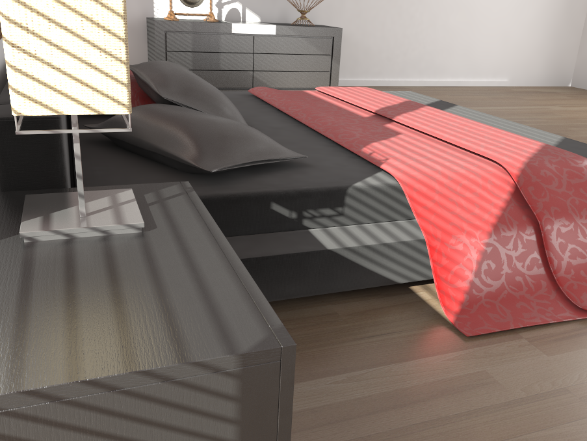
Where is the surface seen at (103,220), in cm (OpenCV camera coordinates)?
(-34, 0, 102)

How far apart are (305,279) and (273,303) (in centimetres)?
15

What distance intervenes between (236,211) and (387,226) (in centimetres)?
48

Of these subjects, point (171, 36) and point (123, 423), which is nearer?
point (123, 423)

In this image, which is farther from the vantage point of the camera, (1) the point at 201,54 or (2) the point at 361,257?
(1) the point at 201,54

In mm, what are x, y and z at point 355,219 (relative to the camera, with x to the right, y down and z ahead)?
(191, -3, 1780)

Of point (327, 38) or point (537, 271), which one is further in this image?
point (327, 38)

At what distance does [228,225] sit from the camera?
5.36 feet

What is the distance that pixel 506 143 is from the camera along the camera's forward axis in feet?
7.17

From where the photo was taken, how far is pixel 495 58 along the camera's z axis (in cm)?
669

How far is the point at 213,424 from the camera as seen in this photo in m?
0.72

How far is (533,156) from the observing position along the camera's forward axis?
6.61 feet

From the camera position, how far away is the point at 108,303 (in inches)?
31.2

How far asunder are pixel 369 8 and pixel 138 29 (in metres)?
2.33

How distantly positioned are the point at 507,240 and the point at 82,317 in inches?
54.0

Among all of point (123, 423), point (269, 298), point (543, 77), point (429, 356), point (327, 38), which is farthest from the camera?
point (543, 77)

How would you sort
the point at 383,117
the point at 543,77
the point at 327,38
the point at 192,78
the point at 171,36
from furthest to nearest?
1. the point at 543,77
2. the point at 327,38
3. the point at 171,36
4. the point at 383,117
5. the point at 192,78

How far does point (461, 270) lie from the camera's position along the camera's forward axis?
5.50ft

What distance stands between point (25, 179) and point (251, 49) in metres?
4.10

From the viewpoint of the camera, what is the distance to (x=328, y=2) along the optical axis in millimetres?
5764

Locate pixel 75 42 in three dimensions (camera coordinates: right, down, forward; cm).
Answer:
(-34, -27, 89)

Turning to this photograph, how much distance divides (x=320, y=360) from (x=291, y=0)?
4892 millimetres

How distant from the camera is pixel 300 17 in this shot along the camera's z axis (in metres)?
5.38
